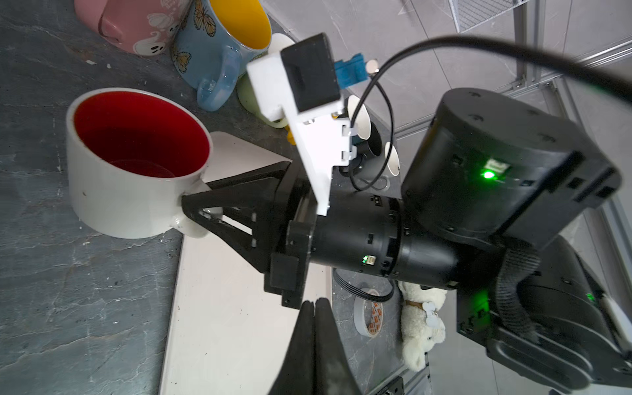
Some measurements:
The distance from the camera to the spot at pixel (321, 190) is 5in.
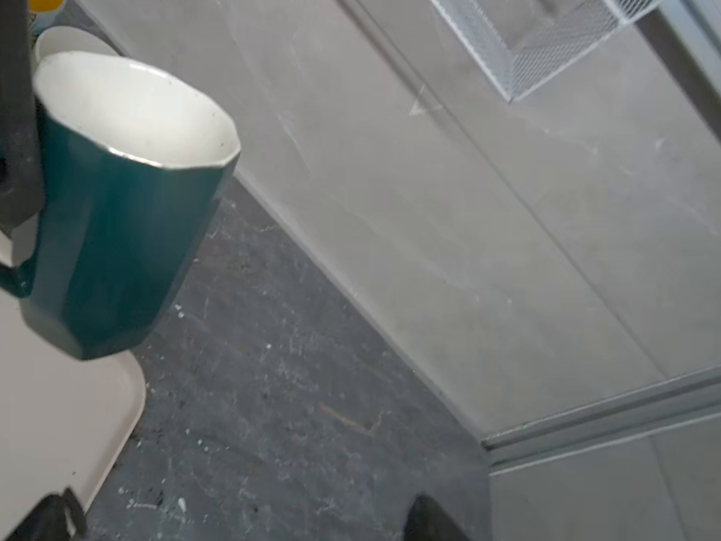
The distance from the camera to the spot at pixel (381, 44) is 21in.
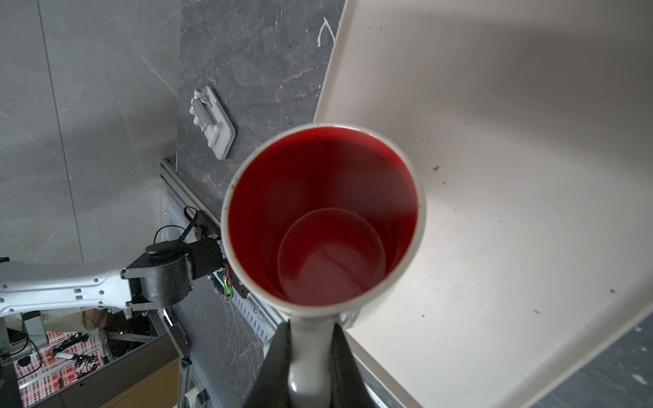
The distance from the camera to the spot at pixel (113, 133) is 20in.
